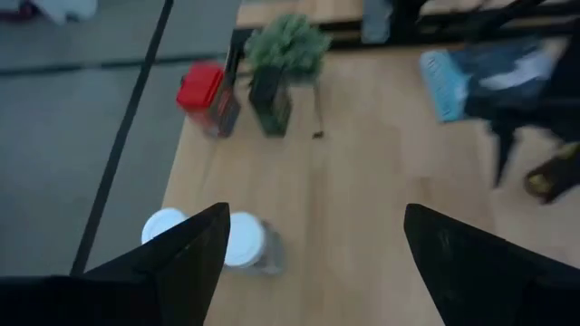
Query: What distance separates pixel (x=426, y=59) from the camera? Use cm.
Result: About 57.5 cm.
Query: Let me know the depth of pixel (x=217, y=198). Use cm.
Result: About 38.3 cm.
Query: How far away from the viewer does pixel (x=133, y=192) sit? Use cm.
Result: About 143.3 cm.
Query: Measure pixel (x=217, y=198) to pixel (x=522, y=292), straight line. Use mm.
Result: About 355 mm.
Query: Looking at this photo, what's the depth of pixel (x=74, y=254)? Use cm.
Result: About 134.5 cm.
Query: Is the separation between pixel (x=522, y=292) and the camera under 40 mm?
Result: No.
